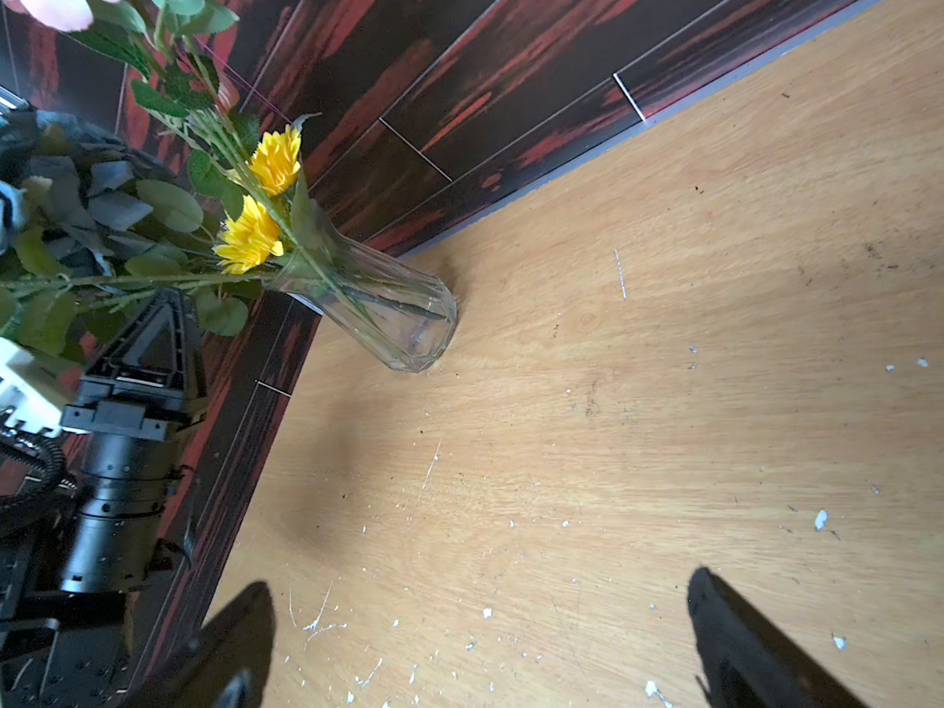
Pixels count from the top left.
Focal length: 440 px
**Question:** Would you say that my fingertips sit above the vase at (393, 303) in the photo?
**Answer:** no

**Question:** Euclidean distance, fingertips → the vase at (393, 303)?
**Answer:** 14.6 in

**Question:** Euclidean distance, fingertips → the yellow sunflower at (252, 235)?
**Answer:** 14.4 in

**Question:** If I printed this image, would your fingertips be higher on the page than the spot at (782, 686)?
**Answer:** yes

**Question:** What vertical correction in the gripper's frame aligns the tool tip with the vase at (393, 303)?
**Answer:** 2.8 in down

